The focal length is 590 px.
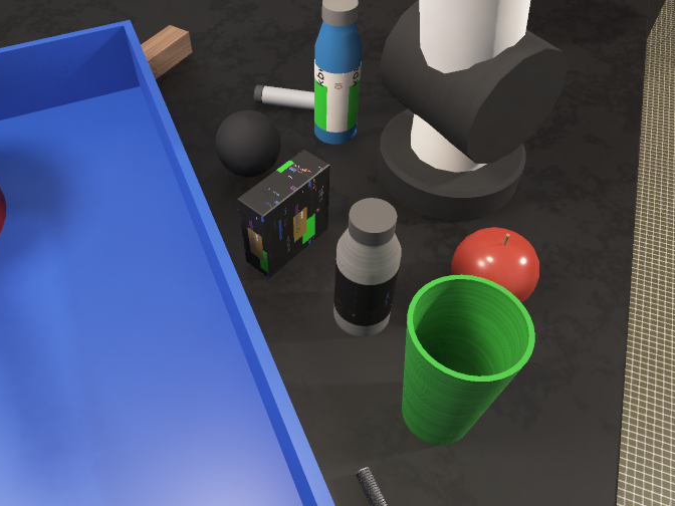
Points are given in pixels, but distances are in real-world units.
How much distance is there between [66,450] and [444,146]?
364 mm

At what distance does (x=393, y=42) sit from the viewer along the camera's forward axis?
18.42 inches

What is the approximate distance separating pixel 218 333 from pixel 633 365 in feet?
3.161

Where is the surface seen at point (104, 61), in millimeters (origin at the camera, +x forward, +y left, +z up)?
(592, 241, 199)

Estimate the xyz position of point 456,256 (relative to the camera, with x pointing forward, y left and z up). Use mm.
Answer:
(446, -89, -3)

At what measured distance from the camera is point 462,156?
495 millimetres

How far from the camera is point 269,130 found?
0.514 meters

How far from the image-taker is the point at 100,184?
53.3 cm

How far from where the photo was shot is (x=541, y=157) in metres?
0.577

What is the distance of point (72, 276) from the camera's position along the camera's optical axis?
46.6 cm

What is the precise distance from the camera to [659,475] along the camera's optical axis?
39.86 inches

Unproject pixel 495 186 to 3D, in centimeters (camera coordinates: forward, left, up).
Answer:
(50.1, -13.2, 5.6)

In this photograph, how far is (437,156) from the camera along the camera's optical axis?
50.2 cm

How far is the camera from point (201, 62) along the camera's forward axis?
2.183ft
